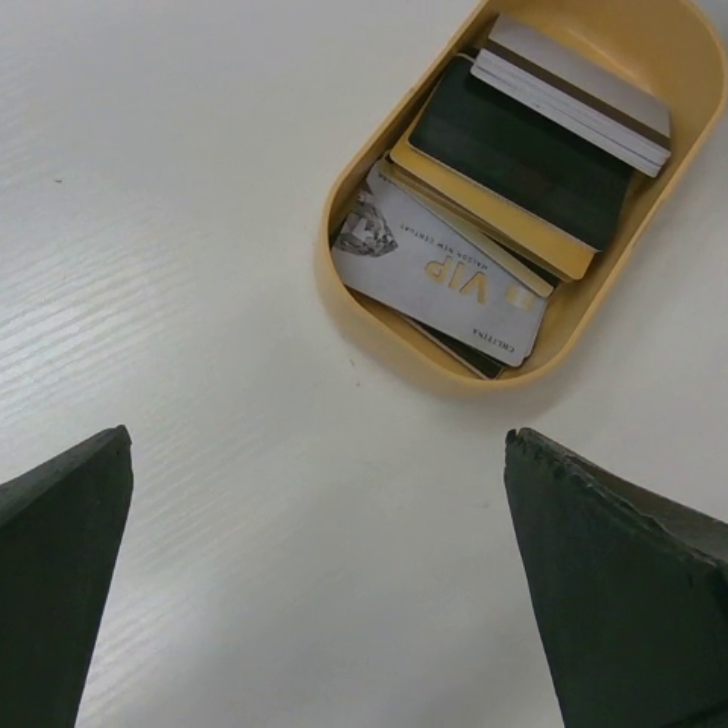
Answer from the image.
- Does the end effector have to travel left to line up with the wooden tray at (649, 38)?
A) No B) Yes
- A
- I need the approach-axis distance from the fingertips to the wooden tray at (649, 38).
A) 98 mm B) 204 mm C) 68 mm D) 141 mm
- B
